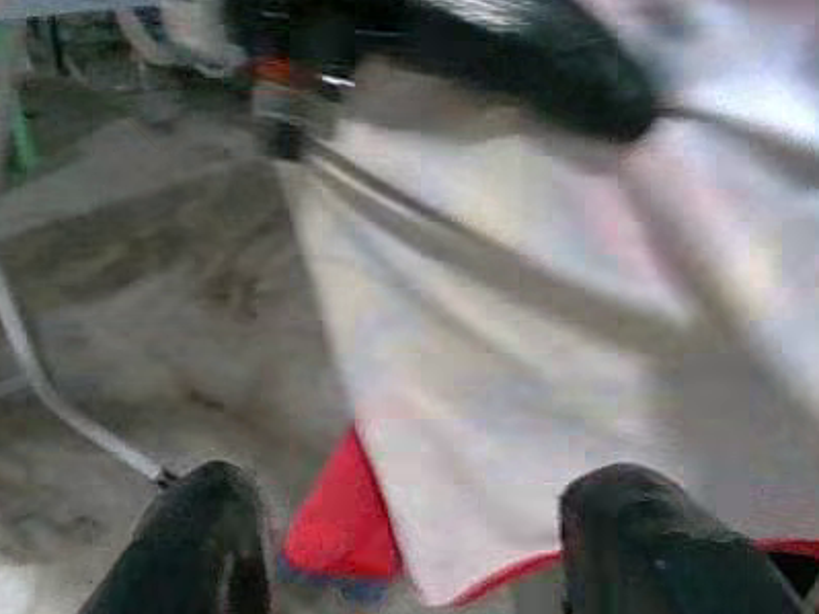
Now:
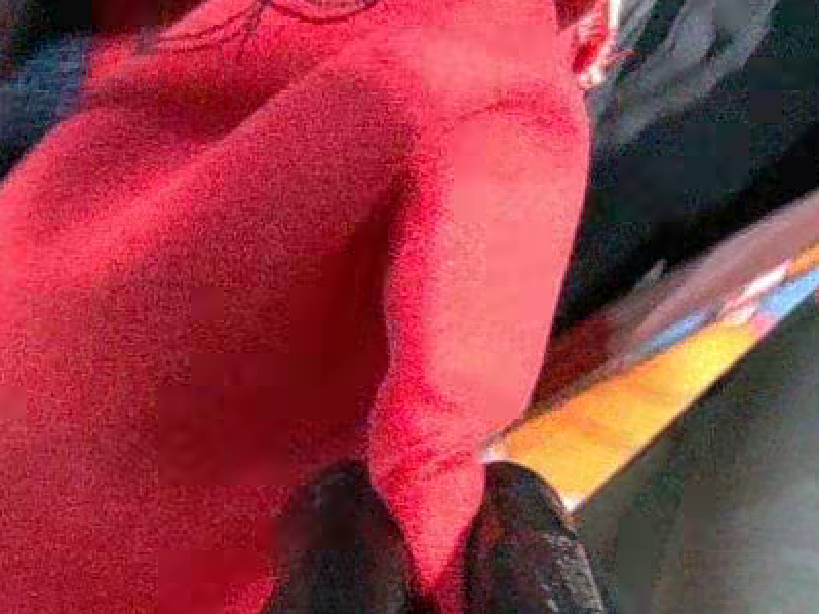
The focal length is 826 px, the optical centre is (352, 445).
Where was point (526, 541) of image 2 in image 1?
on the gripper
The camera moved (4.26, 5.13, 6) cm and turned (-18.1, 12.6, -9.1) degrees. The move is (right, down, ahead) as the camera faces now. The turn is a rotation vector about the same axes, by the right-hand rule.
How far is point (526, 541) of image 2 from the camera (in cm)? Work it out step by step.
Match in image 1: it moves with the camera, so can't triangulate
Estimated depth ≈ 7.1 cm
